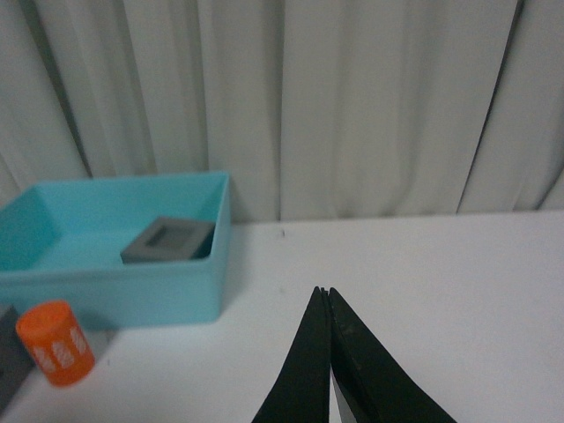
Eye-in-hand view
Input: The spot at pixel (x=414, y=146) or the spot at pixel (x=219, y=394), farther from camera?
Output: the spot at pixel (x=414, y=146)
Input: The spot at pixel (x=104, y=38) is how far from the camera?
Output: approximately 450 millimetres
Input: Is the distance from the camera to the spot at pixel (x=351, y=16) greater than the distance to the spot at pixel (x=269, y=189)?
Output: no
Input: please estimate depth for the spot at pixel (x=207, y=27)
Output: approximately 445 millimetres
Input: How distant is the spot at pixel (x=104, y=38) from the spot at pixel (x=351, y=16)?
Output: approximately 322 millimetres
Input: Estimate how far from the lens the spot at pixel (x=517, y=50) is.
Output: approximately 471 millimetres
